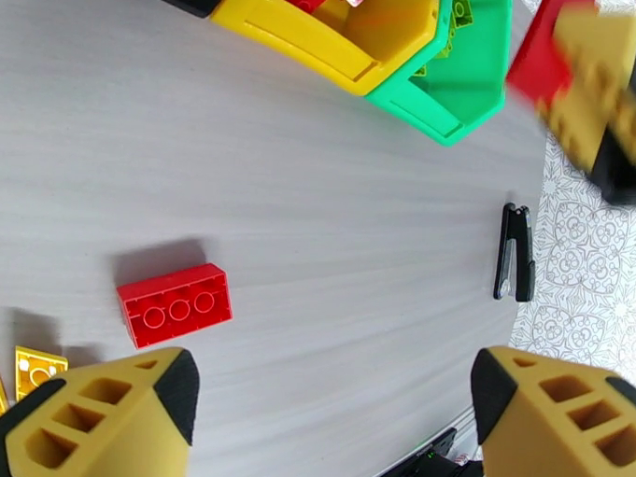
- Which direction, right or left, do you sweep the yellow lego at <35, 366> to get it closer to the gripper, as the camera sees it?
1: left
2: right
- 2: right
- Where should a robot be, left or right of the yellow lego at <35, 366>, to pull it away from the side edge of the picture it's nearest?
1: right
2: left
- 1: right
